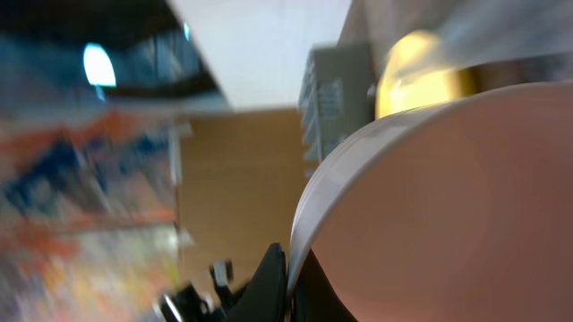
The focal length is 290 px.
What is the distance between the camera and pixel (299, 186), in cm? About 118.1 cm
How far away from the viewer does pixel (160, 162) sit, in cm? About 123.0 cm
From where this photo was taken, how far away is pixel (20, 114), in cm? About 127.8 cm
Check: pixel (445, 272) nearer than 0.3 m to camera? Yes
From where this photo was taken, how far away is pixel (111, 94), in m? About 1.271 m
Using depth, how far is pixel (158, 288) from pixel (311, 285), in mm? About 1337 mm
